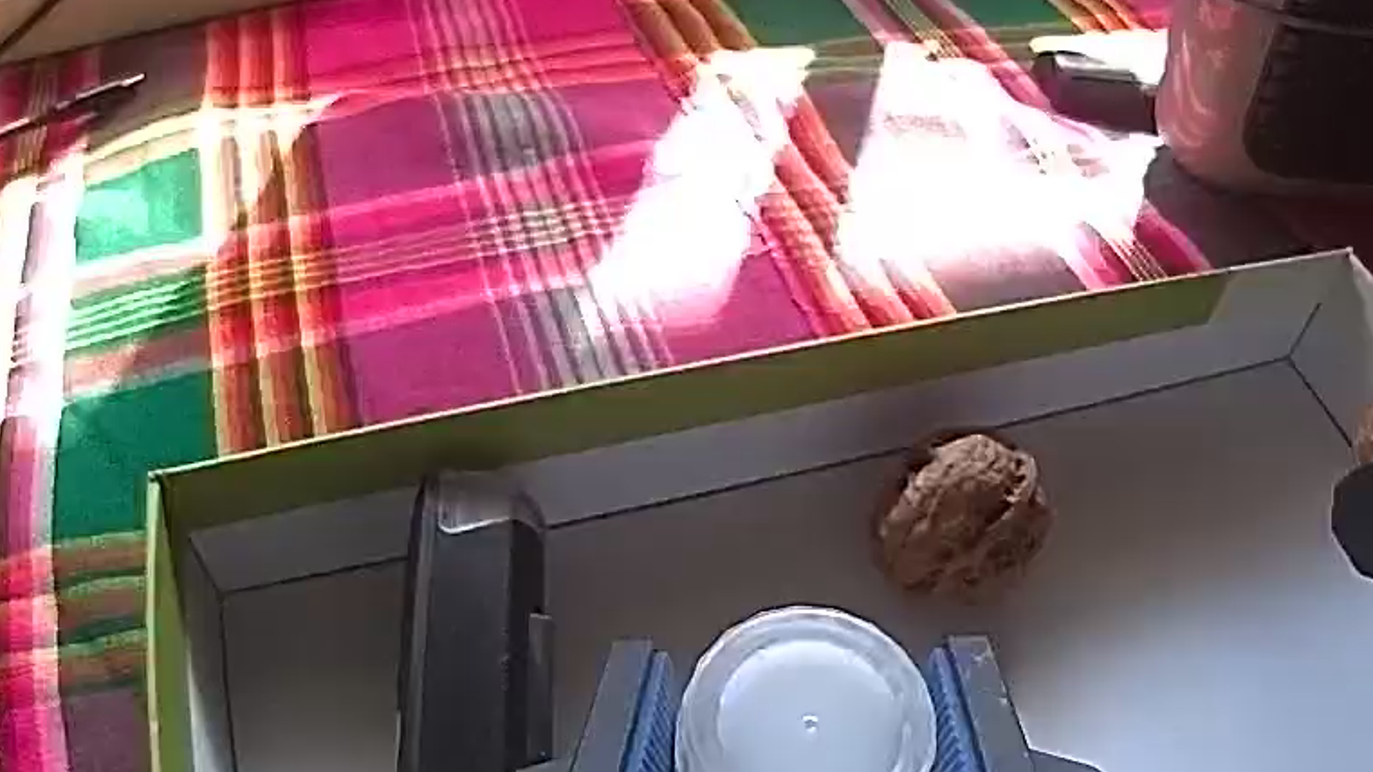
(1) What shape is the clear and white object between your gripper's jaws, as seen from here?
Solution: It looks round.
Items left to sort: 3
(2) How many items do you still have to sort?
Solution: There are 3 items left to sort.
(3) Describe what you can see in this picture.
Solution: A gripper with blue-lined jaws is around a round, translucent object above an open green-edged box with a white interior, which holds a walnut and a long black object, and a colourful plaid cloth lies beyond it in patches of bright sunlight.
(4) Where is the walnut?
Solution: The walnut is in the open box, near its far wall.
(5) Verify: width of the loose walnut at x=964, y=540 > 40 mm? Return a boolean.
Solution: false
